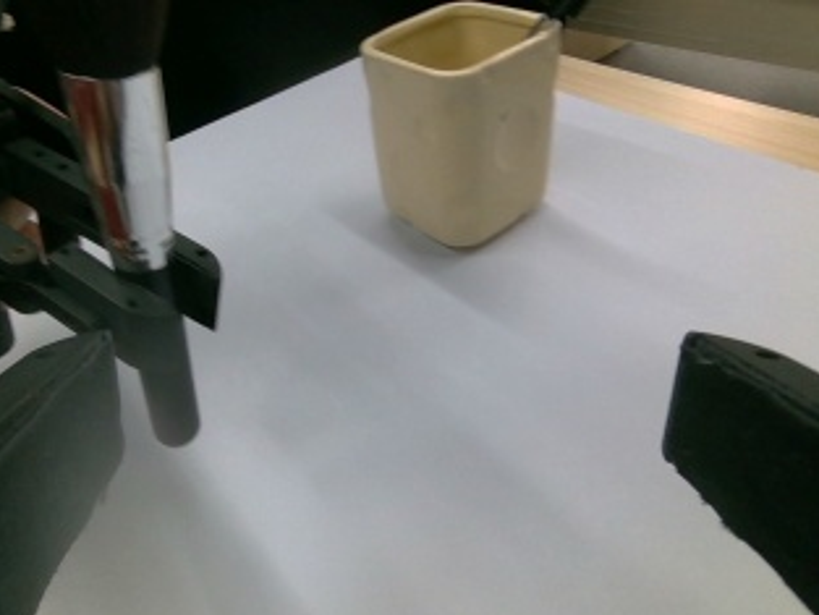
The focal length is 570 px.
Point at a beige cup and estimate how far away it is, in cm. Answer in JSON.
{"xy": [448, 124], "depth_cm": 27.5}
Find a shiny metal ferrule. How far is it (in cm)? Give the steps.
Location: (119, 111)
Opposite edges: (88, 174), (169, 165)
Apparent span = √((169 - 88)² + (174 - 165)²) = 81 px
Real span ≈ 1.8 cm
Distance from the camera = focal length · real span / apparent span = 570 · 1.8 / 81 = 12.7 cm
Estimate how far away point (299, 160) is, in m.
0.447
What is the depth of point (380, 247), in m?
0.351
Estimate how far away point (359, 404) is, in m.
0.269
